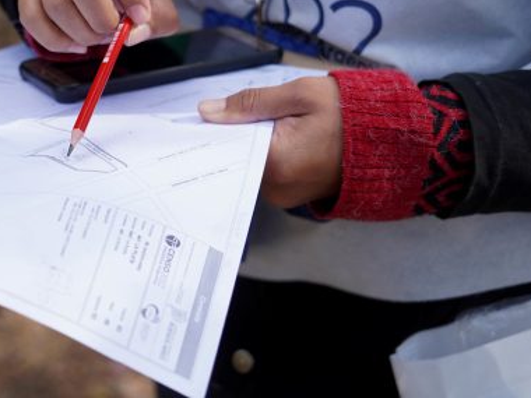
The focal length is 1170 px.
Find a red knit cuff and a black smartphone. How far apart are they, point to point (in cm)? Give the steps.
Red knit cuff: pixel (380, 145), depth ≈ 60.7 cm
Black smartphone: pixel (154, 62), depth ≈ 72.1 cm
Difference across the image ≈ 12.4 cm
Depth difference = 72.1 - 60.7 = 11.4 cm
Total distance = sqrt(difference across the image^2 + depth difference^2) = sqrt(12.4^2 + 11.4^2) = 16.8 cm
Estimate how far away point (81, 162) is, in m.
0.620
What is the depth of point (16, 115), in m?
0.684
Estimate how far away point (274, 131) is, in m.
0.636
